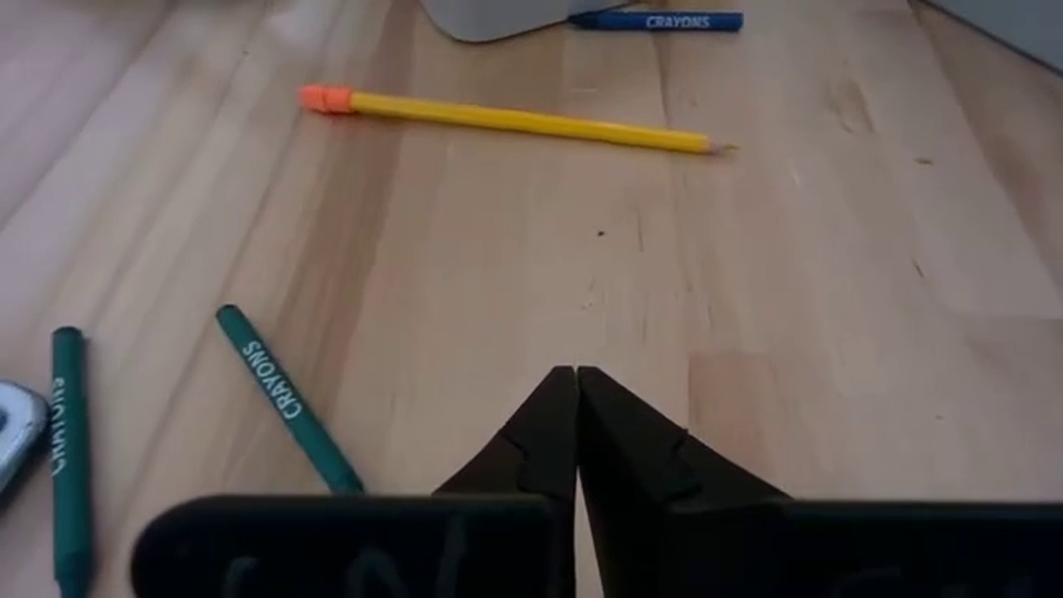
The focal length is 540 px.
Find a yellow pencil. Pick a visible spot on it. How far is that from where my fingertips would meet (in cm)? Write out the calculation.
Where the fingertips would meet: pixel (585, 397), depth ≈ 11.0 cm
Yellow pencil: pixel (517, 122), depth ≈ 22.9 cm
Forward = object depth - fingertip depth = 22.9 - 11.0 = 11.9 cm
Right of the fingertips ≈ -1.8 cm
Down from the fingertips ≈ -9.6 cm
Total distance = sqrt(forward^2 + right^2 + down^2) = sqrt(11.9^2 + (-1.8)^2 + (-9.6)^2) = 15.4 cm
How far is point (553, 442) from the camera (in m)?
0.07
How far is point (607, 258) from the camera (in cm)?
19.7
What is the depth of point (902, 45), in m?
0.27
